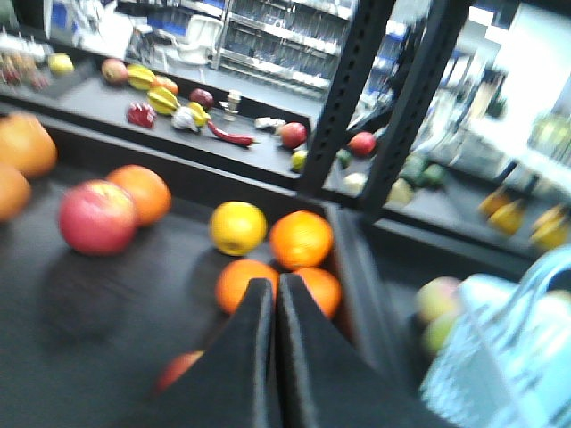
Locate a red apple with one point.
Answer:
(179, 367)

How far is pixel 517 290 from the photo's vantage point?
404mm

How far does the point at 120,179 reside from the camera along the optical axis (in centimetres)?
65.1

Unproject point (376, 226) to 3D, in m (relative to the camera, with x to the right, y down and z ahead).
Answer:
(0.190, 0.059, 0.830)

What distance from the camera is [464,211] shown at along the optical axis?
126.0 cm

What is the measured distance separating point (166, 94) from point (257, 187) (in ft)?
2.048

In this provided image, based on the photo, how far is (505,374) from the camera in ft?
1.214

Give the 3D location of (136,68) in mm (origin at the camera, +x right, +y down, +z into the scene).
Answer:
(-465, -427, 1485)

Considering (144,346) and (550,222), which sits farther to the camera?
(550,222)

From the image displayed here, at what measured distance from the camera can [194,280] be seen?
607 mm

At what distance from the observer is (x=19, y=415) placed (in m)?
0.359

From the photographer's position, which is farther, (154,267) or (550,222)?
(550,222)

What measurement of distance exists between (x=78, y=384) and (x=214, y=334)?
159 millimetres

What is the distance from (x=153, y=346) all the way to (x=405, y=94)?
0.591m

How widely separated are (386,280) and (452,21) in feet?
1.484

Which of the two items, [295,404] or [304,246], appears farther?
[304,246]

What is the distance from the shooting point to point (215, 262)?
0.667m

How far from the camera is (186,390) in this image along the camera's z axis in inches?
2.66
